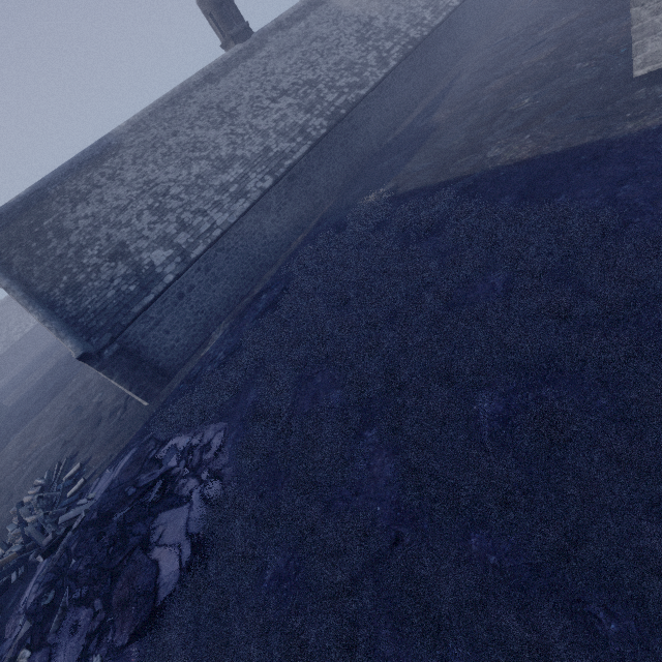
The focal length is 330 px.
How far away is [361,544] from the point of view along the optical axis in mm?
5234

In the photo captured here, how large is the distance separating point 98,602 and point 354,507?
645 centimetres

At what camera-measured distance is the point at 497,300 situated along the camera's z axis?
6.75 m

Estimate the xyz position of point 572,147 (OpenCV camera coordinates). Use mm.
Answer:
(6886, -5235, 9438)

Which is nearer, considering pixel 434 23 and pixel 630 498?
pixel 630 498

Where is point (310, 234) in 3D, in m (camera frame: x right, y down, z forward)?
(-1.05, -5.01, 17.16)

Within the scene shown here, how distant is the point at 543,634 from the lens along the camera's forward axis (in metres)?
3.40

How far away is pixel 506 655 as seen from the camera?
3.41m

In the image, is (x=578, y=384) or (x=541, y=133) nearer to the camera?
(x=578, y=384)

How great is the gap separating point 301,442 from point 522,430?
13.8 ft

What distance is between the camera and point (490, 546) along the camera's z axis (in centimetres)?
442

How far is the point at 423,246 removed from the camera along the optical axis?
1031 centimetres

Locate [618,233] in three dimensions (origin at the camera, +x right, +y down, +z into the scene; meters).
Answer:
(5.57, -1.90, 6.43)

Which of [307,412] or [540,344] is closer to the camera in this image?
[540,344]

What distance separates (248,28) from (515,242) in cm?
2438

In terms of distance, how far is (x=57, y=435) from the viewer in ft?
59.9

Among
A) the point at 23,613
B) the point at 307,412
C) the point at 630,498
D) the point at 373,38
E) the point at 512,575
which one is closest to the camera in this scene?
the point at 630,498

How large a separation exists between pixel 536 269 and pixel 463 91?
57.7ft

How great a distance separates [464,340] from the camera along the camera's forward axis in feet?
21.4

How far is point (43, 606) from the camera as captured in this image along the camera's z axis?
7.72m

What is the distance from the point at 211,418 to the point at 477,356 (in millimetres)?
7996

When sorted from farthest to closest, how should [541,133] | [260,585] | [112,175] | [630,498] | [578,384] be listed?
[112,175] → [541,133] → [260,585] → [578,384] → [630,498]

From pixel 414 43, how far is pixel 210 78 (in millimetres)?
13304
